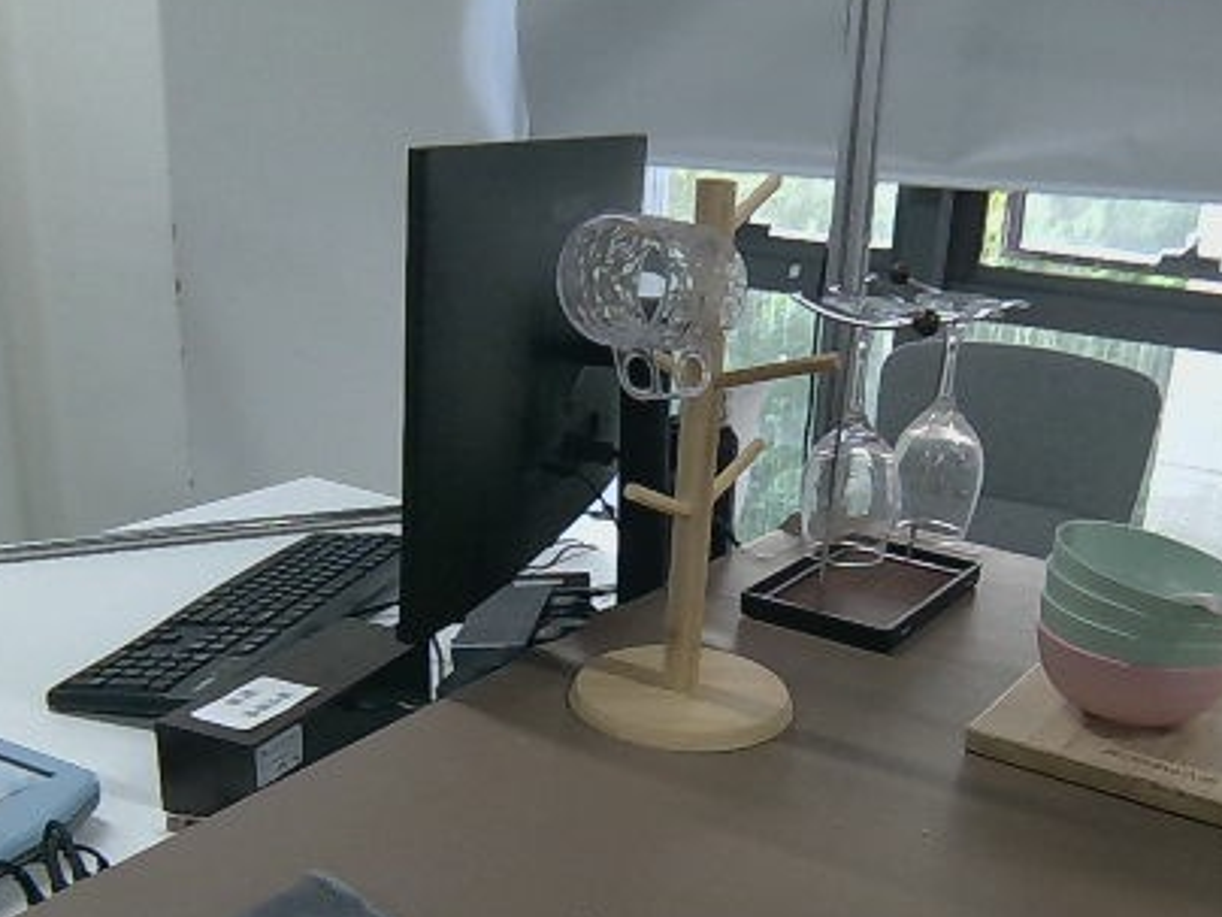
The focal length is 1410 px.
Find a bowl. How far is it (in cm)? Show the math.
Location: (1123, 694)
Endpoints: (1044, 668), (1220, 696)
Apparent span = sqrt((1220 - 1044)**2 + (696 - 668)**2) = 178 px
Real span ~ 11.0 cm
Distance = focal length * real span / apparent span = 1410 * 11.0 / 178 = 87.1 cm
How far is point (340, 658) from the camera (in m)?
1.067
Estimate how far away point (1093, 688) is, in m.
0.897
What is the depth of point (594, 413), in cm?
120.1
